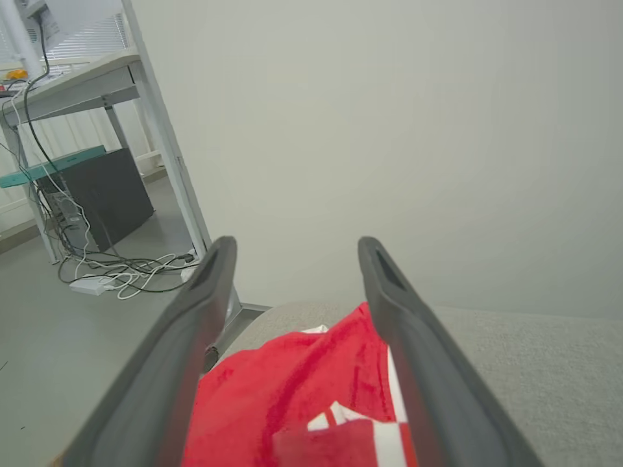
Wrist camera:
Which one is closer up, the desk at column 80, row 81 or the black box at column 100, row 194?
desk
Which one is closer up, the surface at column 446, row 192 or the surface at column 28, row 172?
surface at column 446, row 192
Which one is closer up, the surface at column 476, row 100 or the surface at column 421, row 246?
surface at column 476, row 100
Which one is closer up, the surface at column 128, row 293 or the pale wall at column 444, row 130?
pale wall at column 444, row 130
Can you estimate how far the surface at column 341, row 242 is from the desk at column 80, row 81 (cm)? No need to be exact. Just the number.
91
